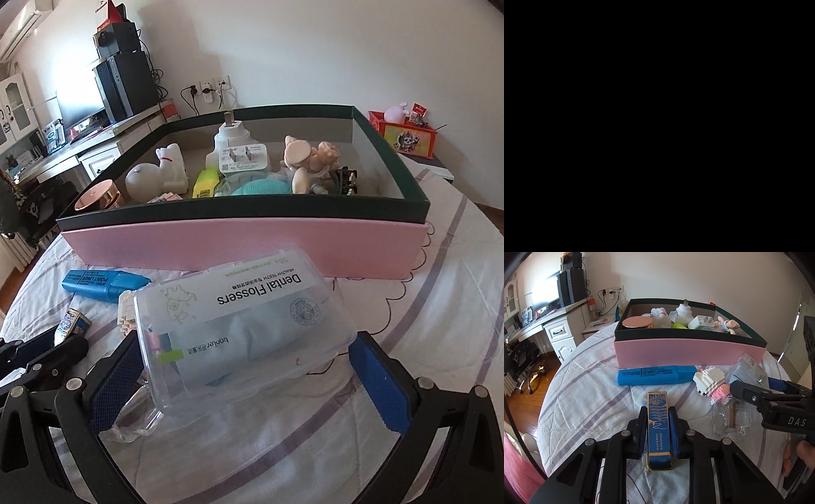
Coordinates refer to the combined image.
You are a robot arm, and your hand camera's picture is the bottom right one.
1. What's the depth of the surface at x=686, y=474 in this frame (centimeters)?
7.7
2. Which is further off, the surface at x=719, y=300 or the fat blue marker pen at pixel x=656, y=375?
surface at x=719, y=300
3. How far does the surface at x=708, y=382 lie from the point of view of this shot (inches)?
4.9
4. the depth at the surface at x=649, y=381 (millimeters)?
141
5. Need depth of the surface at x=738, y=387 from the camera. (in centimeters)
10.1
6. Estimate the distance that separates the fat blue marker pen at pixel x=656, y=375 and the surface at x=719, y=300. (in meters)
1.541
